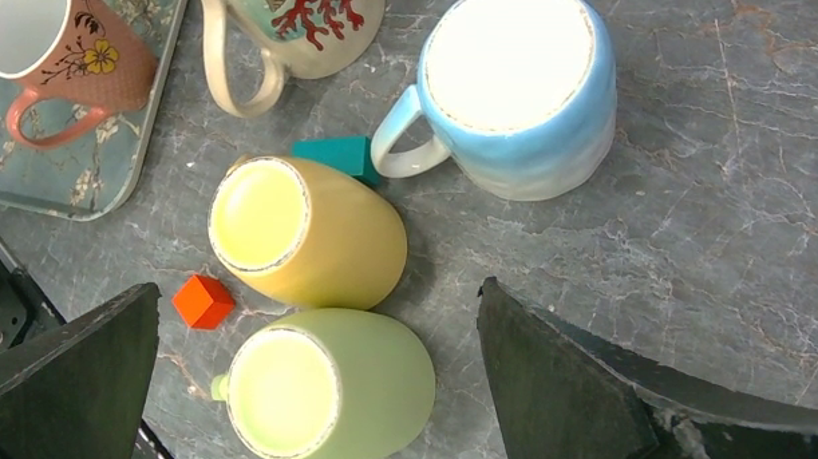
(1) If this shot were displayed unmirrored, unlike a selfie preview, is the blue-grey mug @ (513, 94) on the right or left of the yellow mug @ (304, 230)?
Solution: right
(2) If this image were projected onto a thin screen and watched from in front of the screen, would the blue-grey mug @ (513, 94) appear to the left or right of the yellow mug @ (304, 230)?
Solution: right
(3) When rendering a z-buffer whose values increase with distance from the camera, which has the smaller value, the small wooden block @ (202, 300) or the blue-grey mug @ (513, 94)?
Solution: the blue-grey mug
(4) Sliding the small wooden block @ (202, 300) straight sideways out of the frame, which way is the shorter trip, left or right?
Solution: left
